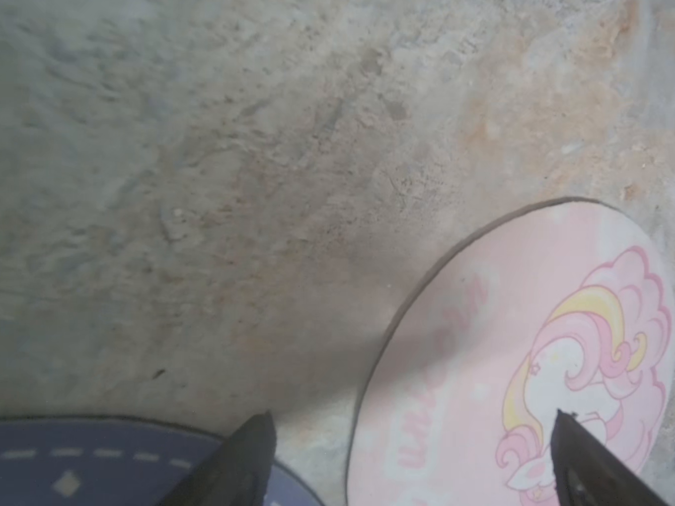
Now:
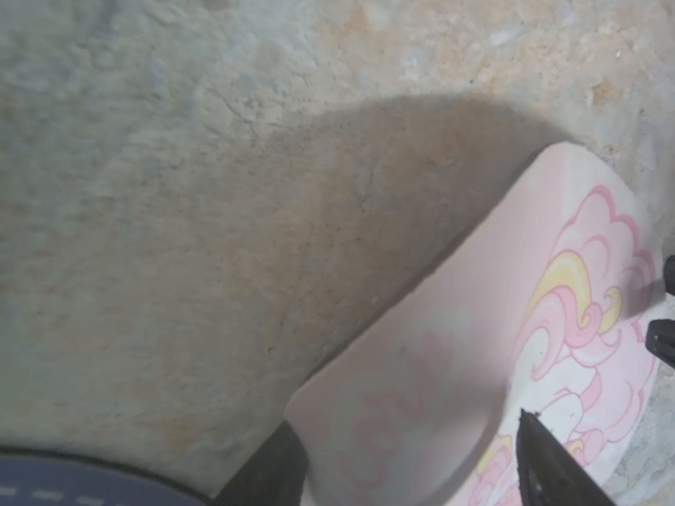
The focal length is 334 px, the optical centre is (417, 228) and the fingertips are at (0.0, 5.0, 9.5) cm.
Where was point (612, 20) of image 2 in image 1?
[641, 141]
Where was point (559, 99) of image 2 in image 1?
[602, 194]
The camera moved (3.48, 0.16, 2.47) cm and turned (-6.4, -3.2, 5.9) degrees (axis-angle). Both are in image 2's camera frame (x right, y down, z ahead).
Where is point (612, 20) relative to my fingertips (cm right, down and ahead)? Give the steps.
Match in image 1: (641, 141)
Lens distortion: small
Corrected for the turn = (641, 141) rotated by (6.4, 3.2, -5.9) degrees = (666, 69)
Disparity in x = 666 - 612 = 54 px
Pixels from centre = 666 - 417 = 249 px
Depth = (focal length * move right - pixels from centre * move ahead) / disparity = (334 * 3.48 - 249 * 2.47) / 54 = (1162.32 - 615.03) / 54 = 547.29 / 54 = 10.1 cm
Right of the camera ~ 5.9 cm
Down from the camera ~ -5.9 cm
From the fingertips = (right, down, depth) - fingertips = (5.9, -5.9, 10.1) - (0.0, 5.0, 9.5) = (5.9, -10.9, 0.6) cm
Between the fingers? no
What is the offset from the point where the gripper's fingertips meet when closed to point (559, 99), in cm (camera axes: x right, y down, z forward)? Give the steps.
Match in image 1: (602, 194)
Lens distortion: small
Corrected for the turn = (602, 194) rotated by (6.4, 3.2, -5.9) degrees = (625, 133)
Disparity in x = 625 - 559 = 66 px
Pixels from centre = 625 - 417 = 208 px
Depth = (focal length * move right - pixels from centre * move ahead) / disparity = (334 * 3.48 - 208 * 2.47) / 66 = (1162.32 - 513.76) / 66 = 648.56 / 66 = 9.8 cm
Right of the camera ~ 4.2 cm
Down from the camera ~ -3.6 cm
From the fingertips = (right, down, depth) - fingertips = (4.2, -3.6, 9.8) - (0.0, 5.0, 9.5) = (4.2, -8.6, 0.3) cm
Between the fingers? no
